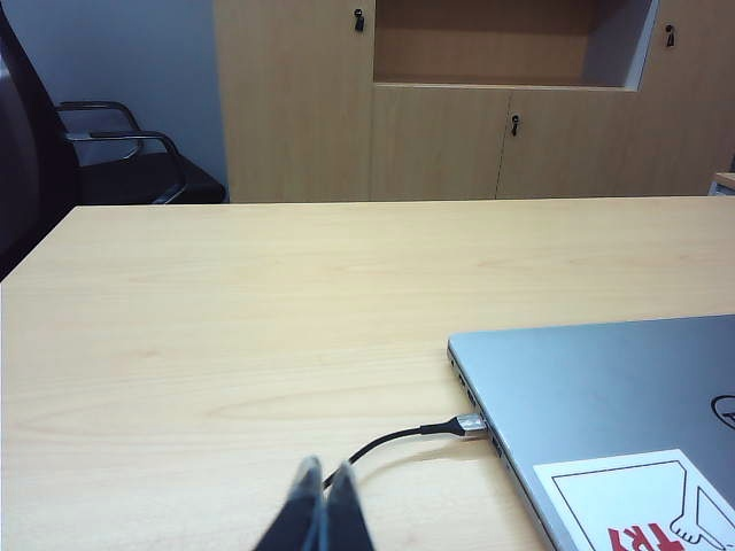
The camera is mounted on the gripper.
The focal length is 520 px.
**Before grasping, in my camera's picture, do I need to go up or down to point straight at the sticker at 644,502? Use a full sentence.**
To be aimed dead at the sticker at 644,502, I should move in my camera view down.

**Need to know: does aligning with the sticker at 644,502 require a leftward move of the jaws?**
no

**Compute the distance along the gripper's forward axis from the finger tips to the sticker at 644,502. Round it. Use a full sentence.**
Along the gripper's pointing direction, the sticker at 644,502 lies ahead of the fingertips by 0.11 metres.

